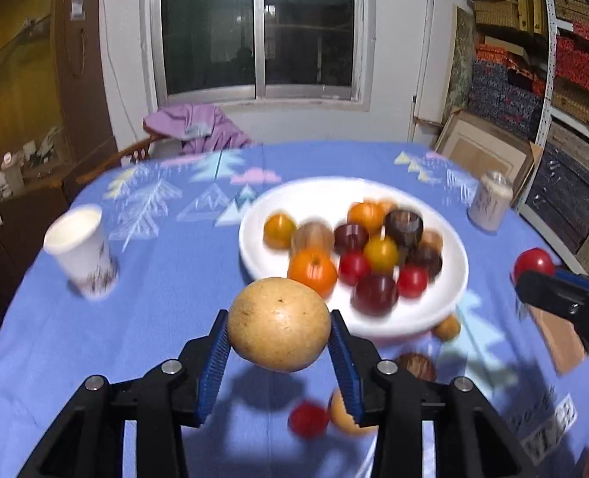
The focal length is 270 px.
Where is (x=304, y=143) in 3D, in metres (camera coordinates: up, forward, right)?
(0.219, 0.580, 0.024)

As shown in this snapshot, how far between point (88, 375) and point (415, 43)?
175.4 centimetres

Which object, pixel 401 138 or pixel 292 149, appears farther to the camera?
pixel 401 138

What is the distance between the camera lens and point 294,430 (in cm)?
15.0

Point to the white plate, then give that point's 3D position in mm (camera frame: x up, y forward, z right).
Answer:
(455, 270), at (-32, 252, 177)

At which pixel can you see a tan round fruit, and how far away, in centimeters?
(278, 323), 9.5 centimeters

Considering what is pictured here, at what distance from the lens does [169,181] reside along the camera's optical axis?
444 millimetres

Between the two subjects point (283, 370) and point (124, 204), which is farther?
point (124, 204)

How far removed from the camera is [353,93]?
134.8 centimetres

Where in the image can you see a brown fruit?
[416,366]

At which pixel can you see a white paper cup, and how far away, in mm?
[82, 252], 194 mm

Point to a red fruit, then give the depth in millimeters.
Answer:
(307,417), 152 millimeters

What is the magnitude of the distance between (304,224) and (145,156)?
1.020m

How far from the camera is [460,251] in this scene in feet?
0.863

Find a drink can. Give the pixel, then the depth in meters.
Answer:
(492,201), 0.331 meters

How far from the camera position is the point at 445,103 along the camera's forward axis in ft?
4.200

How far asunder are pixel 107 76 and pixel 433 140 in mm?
1899

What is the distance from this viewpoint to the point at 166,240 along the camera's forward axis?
315 mm

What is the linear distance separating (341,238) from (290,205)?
102 millimetres

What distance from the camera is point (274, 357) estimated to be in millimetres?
93

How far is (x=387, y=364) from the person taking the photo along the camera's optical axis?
0.075 m

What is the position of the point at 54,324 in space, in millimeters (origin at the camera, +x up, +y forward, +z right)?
(-90, 189, -260)

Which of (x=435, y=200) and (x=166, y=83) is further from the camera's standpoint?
(x=166, y=83)
